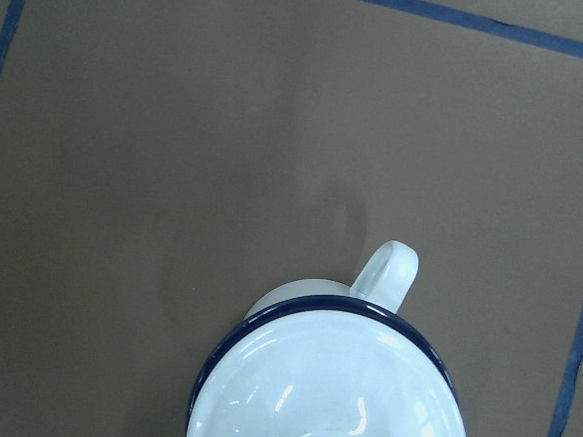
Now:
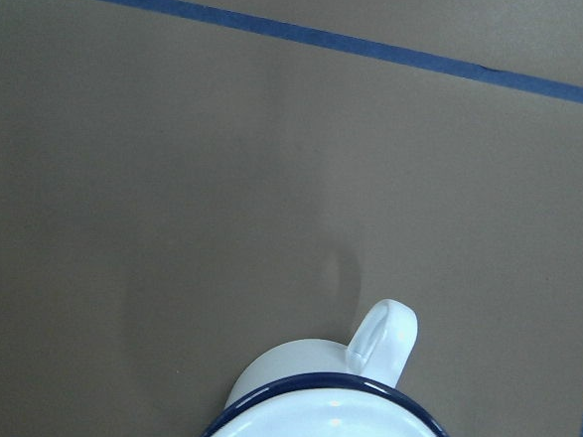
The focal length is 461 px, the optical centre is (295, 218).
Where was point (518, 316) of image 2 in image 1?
[514, 259]
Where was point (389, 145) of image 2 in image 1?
[401, 92]
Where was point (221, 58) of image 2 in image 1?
[246, 2]
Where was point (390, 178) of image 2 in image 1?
[400, 123]
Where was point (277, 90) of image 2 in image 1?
[297, 36]
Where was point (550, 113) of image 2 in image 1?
[557, 68]
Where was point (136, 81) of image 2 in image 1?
[165, 22]
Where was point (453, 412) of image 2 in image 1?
[446, 344]
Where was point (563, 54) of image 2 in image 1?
[574, 11]
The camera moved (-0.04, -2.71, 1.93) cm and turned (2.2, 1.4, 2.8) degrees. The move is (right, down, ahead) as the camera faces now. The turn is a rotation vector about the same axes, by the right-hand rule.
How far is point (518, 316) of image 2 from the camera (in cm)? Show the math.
Same point in image 1: (514, 259)
Lens distortion: small
With the camera's turn undone = (514, 259) rotated by (-2.2, -1.4, -2.8) degrees = (503, 266)
Parallax in y = 266 - 316 = -50 px
Pixels from centre = 266 - 218 = 48 px
Depth = (focal length · move down - pixels from centre · move ahead) / parallax = (461 · (-2.71) - 48 · 1.93) / (-50) = (-1249.31 - 92.64) / (-50) = -1341.95 / (-50) = 26.8 cm
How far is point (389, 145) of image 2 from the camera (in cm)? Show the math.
Same point in image 1: (401, 92)
Lens distortion: small
With the camera's turn undone = (401, 92) rotated by (-2.2, -1.4, -2.8) degrees = (382, 107)
Parallax in y = 107 - 145 = -38 px
Pixels from centre = 107 - 218 = -111 px
Depth = (focal length · move down - pixels from centre · move ahead) / parallax = (461 · (-2.71) - (-111) · 1.93) / (-38) = (-1249.31 - (-214.23)) / (-38) = -1035.08 / (-38) = 27.2 cm
